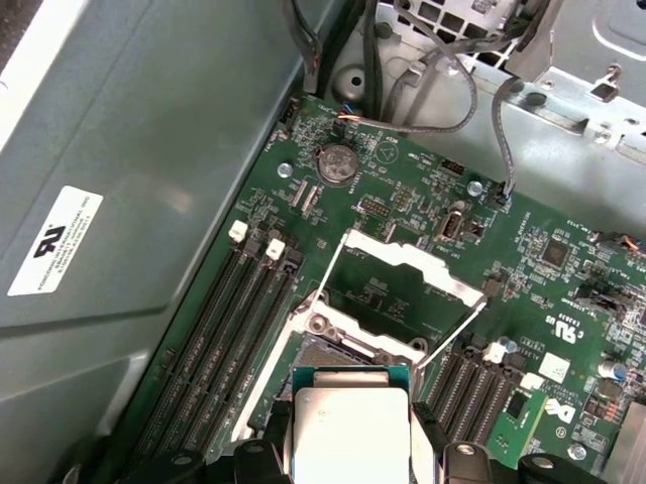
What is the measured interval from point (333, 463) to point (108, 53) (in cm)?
14.1

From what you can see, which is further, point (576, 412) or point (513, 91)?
point (513, 91)

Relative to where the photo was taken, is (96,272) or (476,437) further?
(476,437)

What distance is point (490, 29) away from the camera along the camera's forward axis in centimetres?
19.9

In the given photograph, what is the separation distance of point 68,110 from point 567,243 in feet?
0.73

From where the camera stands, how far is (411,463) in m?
0.14

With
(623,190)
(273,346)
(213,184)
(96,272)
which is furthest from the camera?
(623,190)

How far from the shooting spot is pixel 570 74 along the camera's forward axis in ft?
0.43

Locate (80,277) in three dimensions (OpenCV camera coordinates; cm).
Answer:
(-7.3, 0.9, 11.8)

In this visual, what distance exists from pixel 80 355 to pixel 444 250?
0.553 feet

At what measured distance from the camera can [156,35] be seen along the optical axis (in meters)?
0.10

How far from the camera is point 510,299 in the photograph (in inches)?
8.08

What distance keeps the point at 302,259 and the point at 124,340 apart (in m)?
0.09

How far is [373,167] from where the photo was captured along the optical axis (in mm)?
214

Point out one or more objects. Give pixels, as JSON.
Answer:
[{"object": "cpu cover", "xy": [403, 271]}, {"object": "thin locking lever", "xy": [325, 275]}]

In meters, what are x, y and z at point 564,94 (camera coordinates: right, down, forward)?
(0.085, -0.054, 0.139)

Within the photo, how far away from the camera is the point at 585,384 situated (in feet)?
0.66

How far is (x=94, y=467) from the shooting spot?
0.20 metres
